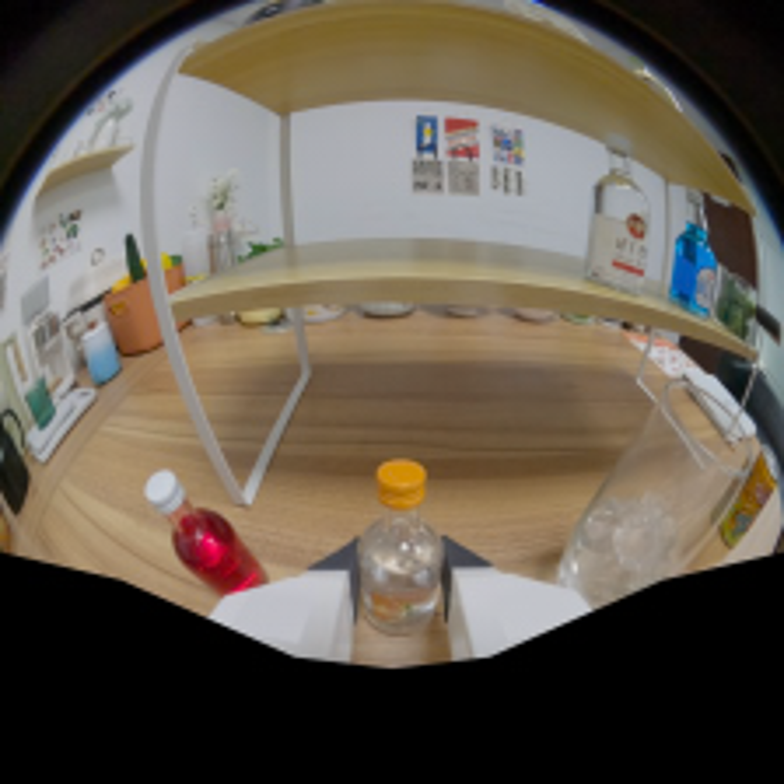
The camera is 18 centimetres above the table.
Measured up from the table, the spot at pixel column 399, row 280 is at 16 centimetres.
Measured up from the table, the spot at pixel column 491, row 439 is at 0 centimetres.
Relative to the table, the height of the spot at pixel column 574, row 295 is 16 centimetres.
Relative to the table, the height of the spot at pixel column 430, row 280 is 16 centimetres.
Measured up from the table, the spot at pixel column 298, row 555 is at 0 centimetres.
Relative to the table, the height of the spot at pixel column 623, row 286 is 16 centimetres.
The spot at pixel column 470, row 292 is 15 centimetres above the table.
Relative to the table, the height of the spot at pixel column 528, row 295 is 15 centimetres.
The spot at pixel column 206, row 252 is 16 centimetres above the table.
